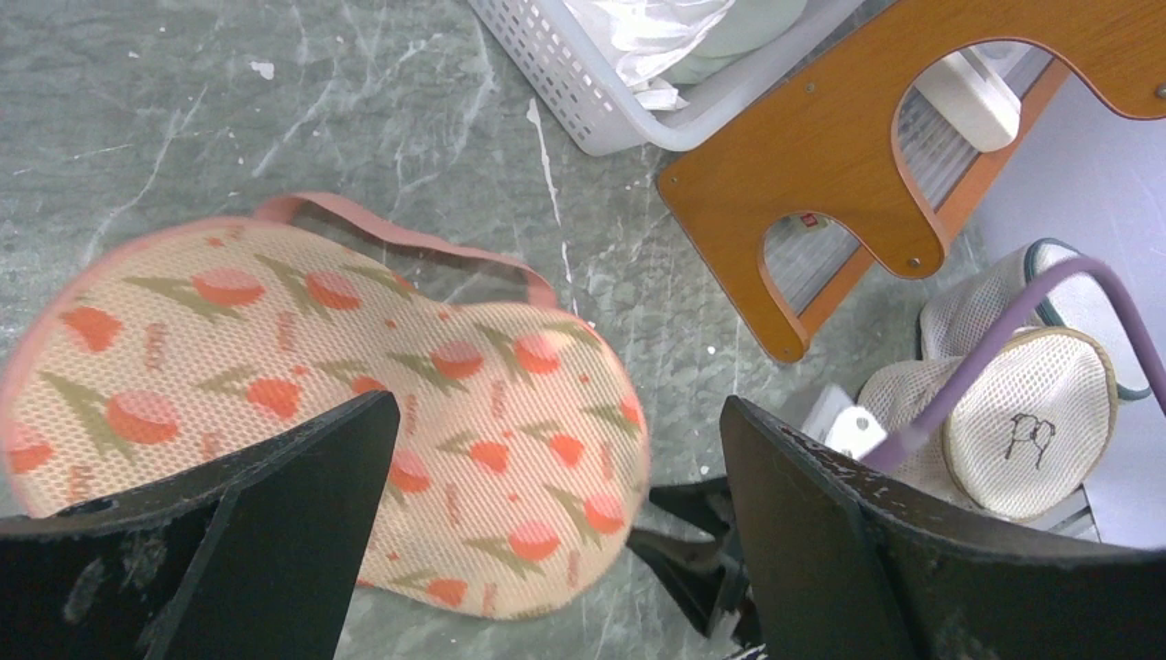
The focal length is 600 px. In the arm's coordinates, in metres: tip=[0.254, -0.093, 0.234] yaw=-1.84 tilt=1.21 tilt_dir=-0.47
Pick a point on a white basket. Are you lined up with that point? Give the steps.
White basket: pixel (718, 96)
Going straight down, the gripper lands at: (384, 454)
Offset right in the image ≈ 0.175 m
Offset up in the image ≈ 0.237 m
Image right, in the arm's axes = (cos(yaw), sin(yaw)) = (cos(-1.84), sin(-1.84)) = (-0.266, -0.964)
Image up, in the arm's axes = (-sin(yaw), cos(yaw)) = (0.964, -0.266)
Move = offset right × image right + offset up × image up = 0.175 × (-0.266, -0.964) + 0.237 × (0.964, -0.266) = (0.182, -0.232) m
Goal = tip + move = (0.254, -0.093) + (0.182, -0.232) = (0.436, -0.325) m
Length of the move = √(0.182² + (-0.232)²) = 0.295 m
Lined up (within 0.02 m)? 0.295 ≥ 0.02, so no
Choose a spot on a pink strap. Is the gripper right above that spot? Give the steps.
Pink strap: pixel (326, 200)
Going straight down, the gripper lands at: (384, 454)
Offset right in the image ≈ -0.049 m
Offset up in the image ≈ 0.145 m
Image right, in the arm's axes = (cos(yaw), sin(yaw)) = (cos(-1.84), sin(-1.84)) = (-0.266, -0.964)
Image up, in the arm's axes = (-sin(yaw), cos(yaw)) = (0.964, -0.266)
Move = offset right × image right + offset up × image up = -0.049 × (-0.266, -0.964) + 0.145 × (0.964, -0.266) = (0.153, 0.009) m
Goal = tip + move = (0.254, -0.093) + (0.153, 0.009) = (0.407, -0.084) m
Length of the move = √(0.153² + 0.009²) = 0.153 m
Lined up (within 0.02 m)? 0.153 ≥ 0.02, so no
